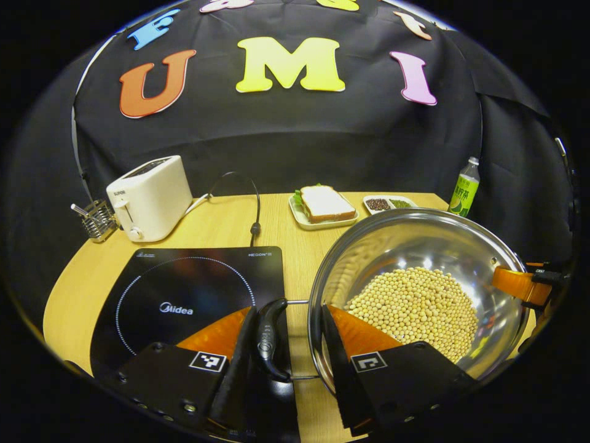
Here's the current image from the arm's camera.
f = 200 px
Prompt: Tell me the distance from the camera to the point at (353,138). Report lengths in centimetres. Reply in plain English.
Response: In this image, the depth of the point at (353,138) is roughly 56 cm.

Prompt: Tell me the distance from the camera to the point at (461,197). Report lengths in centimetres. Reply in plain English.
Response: In this image, the depth of the point at (461,197) is roughly 31 cm.

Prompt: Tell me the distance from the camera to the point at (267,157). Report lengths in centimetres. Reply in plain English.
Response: In this image, the depth of the point at (267,157) is roughly 59 cm.

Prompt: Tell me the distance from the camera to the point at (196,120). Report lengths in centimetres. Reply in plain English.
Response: In this image, the depth of the point at (196,120) is roughly 50 cm.

